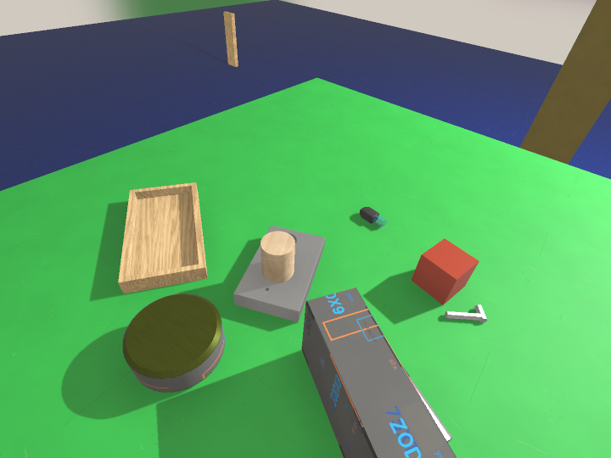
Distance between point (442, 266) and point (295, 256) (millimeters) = 162
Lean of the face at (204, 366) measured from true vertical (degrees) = 1
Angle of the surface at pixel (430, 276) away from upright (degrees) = 0
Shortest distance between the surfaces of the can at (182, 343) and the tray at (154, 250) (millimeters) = 39
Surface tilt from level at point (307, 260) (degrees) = 0
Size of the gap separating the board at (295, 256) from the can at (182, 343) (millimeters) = 26
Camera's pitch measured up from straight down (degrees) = 48
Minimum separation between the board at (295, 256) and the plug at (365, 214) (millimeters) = 84
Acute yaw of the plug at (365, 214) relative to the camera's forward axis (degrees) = 45
